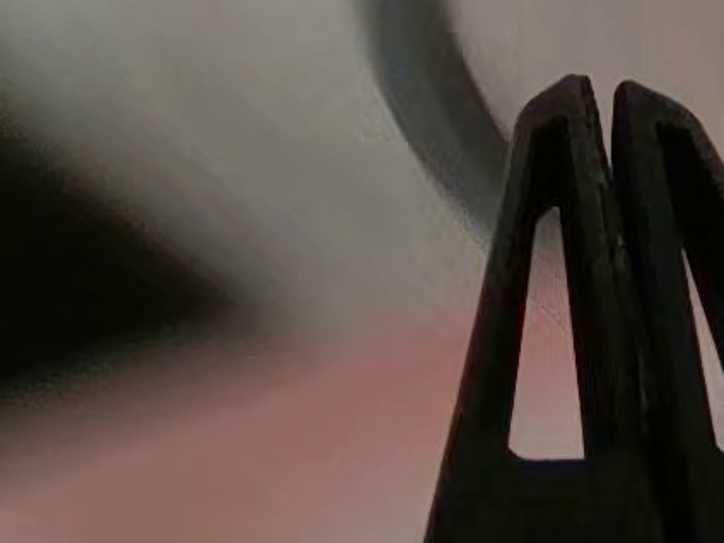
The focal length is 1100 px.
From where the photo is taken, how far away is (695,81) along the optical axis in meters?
0.24

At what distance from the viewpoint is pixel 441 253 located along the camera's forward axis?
368 mm

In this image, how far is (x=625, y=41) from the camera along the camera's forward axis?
0.24m

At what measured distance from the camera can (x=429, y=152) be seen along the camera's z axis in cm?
31.5

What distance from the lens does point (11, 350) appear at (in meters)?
0.47

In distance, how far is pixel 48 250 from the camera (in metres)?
0.49
